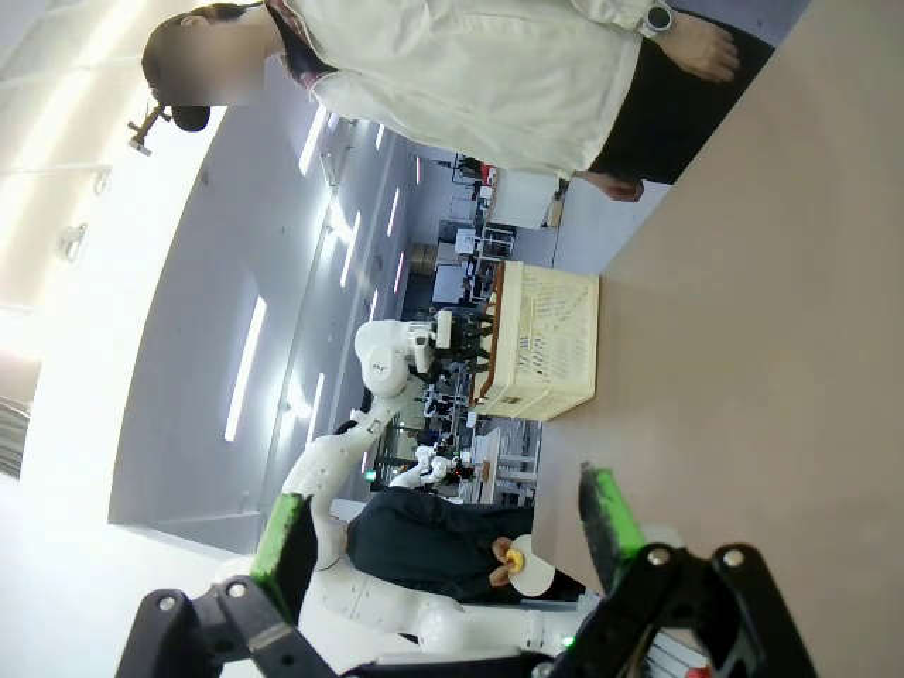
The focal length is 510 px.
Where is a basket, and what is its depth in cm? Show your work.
Position in the image: (541, 375)
Endpoints: (494, 337), (595, 354)
Size in pixels = √((595 − 494)² + (354 − 337)²) = 102 px
Physical size ≈ 19.5 cm
Distance from the camera = focal length × physical size ÷ size in pixels = 510 × 19.5 ÷ 102 = 97.5 cm
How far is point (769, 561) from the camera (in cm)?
35.3
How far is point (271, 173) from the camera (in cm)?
346.8
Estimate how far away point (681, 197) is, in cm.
64.3
